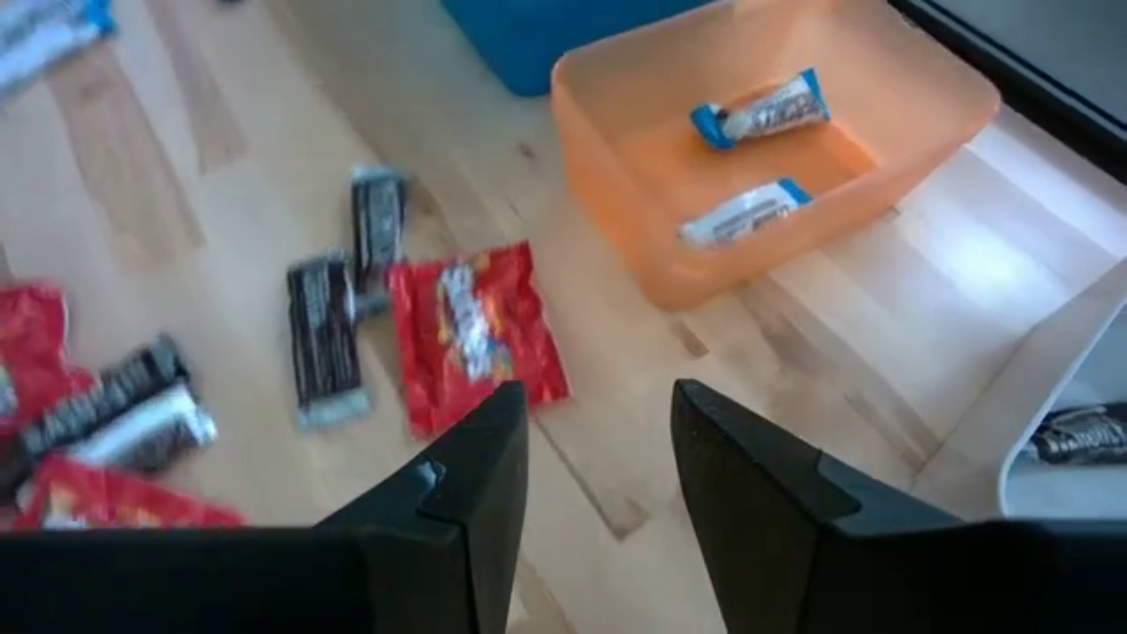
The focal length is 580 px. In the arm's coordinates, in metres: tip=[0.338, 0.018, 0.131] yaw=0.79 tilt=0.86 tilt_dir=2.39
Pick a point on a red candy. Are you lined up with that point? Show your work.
Red candy: at (476, 335)
Spot straight below the gripper: (599, 523)
Offset right in the picture: about -0.053 m
Offset up in the picture: about 0.078 m
Picture right, in the arm's axes = (cos(yaw), sin(yaw)) = (cos(0.79), sin(0.79)) = (0.704, 0.710)
Picture up, in the arm's axes = (-sin(yaw), cos(yaw)) = (-0.710, 0.704)
Move = offset right * picture right + offset up * picture up = -0.053 * (0.704, 0.710) + 0.078 * (-0.710, 0.704) = (-0.093, 0.017) m
New position = tip + move = (0.338, 0.018) + (-0.093, 0.017) = (0.245, 0.035) m
Distance to move = sqrt((-0.093)^2 + 0.017^2) = 0.095 m
Lined up (within 0.02 m)? 0.095 >= 0.02, so no
